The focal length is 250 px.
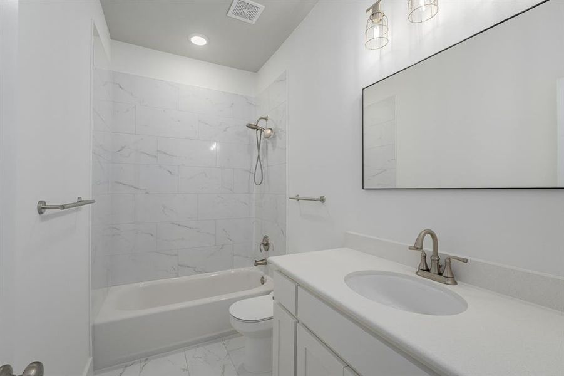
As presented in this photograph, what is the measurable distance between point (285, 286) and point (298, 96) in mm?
1560

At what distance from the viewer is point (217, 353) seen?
1.93 meters

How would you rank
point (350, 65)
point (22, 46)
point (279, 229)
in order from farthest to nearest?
point (279, 229) → point (350, 65) → point (22, 46)

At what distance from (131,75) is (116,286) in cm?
203

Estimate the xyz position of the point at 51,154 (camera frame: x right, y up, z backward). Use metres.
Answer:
(-0.98, 0.14, -1.04)

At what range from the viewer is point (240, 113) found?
2.93 m

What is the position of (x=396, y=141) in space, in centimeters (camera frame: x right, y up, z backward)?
(59, 24, -127)

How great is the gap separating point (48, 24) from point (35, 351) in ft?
4.22

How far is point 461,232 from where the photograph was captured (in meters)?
0.98

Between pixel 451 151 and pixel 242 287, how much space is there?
2436mm

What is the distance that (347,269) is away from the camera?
1128mm

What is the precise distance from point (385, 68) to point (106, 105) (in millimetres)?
2137

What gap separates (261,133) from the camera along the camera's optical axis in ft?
9.30

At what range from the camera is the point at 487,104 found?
0.91 metres

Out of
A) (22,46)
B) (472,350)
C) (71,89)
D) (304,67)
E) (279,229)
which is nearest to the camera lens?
(472,350)

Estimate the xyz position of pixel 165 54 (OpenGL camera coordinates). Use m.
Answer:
(-1.21, 1.39, -2.56)

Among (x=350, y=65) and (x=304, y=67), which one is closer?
(x=350, y=65)

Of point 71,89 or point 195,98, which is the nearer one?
point 71,89

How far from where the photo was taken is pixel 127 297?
7.36 feet

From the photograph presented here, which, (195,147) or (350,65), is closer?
(350,65)

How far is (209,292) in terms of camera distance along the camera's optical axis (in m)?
2.63

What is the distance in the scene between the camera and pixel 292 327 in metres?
1.12

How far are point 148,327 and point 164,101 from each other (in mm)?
2077
